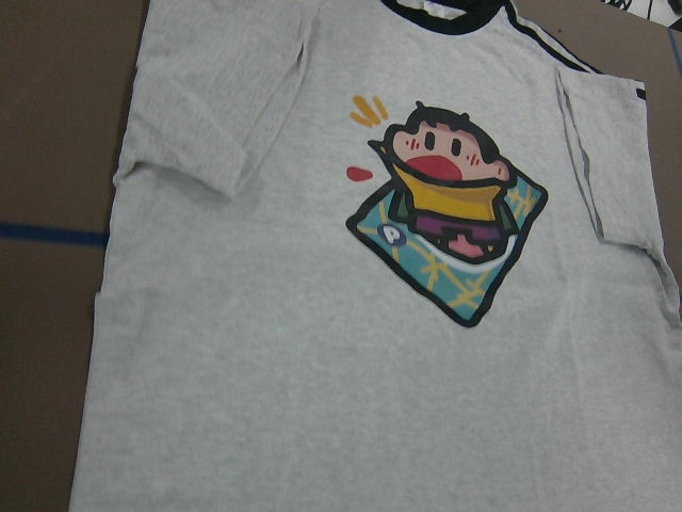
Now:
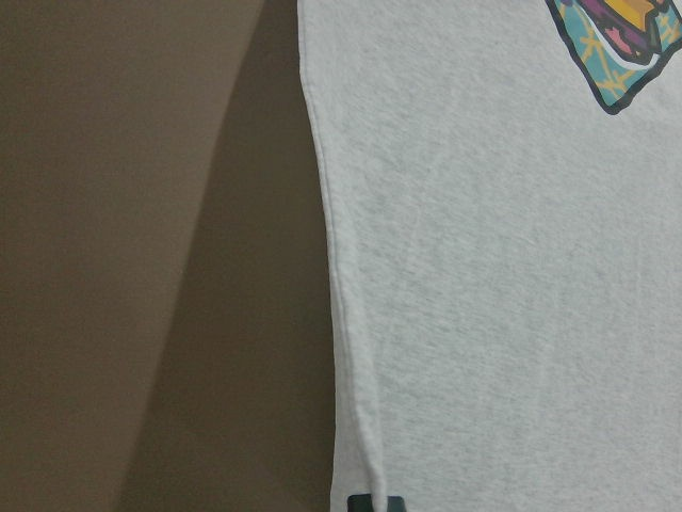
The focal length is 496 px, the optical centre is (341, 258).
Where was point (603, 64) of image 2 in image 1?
[453, 280]
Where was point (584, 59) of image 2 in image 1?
[430, 286]
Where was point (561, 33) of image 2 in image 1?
[399, 275]
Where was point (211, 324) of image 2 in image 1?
out of view
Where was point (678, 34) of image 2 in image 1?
[533, 202]
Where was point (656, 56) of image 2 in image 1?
[513, 237]
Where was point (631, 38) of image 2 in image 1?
[480, 236]
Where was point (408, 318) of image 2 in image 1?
out of view
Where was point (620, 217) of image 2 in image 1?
[504, 431]
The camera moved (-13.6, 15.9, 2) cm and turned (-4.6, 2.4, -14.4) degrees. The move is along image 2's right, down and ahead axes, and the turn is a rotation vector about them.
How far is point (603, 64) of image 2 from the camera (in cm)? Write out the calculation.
In image 1: (453, 280)
Lens distortion: small
With the camera's turn undone = (453, 280) rotated by (4.6, -2.4, 14.4) degrees = (427, 265)
Parallax in y = 265 - 64 = 201 px
Pixels from centre = 265 - 258 = 7 px
Depth = (focal length * move down - pixels from centre * move ahead) / parallax = (496 * 15.9 - 7 * 2) / 201 = (7886.4 - 14) / 201 = 7872.4 / 201 = 39.2 cm
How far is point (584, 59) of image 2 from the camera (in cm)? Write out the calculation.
In image 1: (430, 286)
Lens distortion: small
With the camera's turn undone = (430, 286) rotated by (4.6, -2.4, 14.4) degrees = (404, 265)
Parallax in y = 265 - 59 = 206 px
Pixels from centre = 265 - 258 = 7 px
Depth = (focal length * move down - pixels from centre * move ahead) / parallax = (496 * 15.9 - 7 * 2) / 206 = (7886.4 - 14) / 206 = 7872.4 / 206 = 38.2 cm
